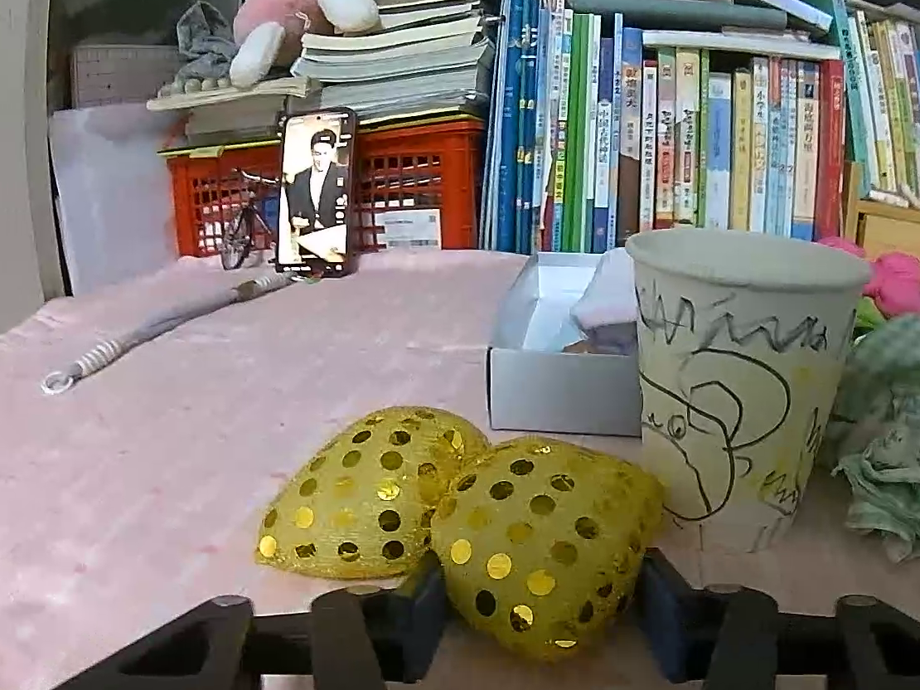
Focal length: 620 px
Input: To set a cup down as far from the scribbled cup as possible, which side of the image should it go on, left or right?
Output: left
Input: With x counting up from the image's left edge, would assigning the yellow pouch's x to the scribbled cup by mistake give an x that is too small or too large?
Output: too small
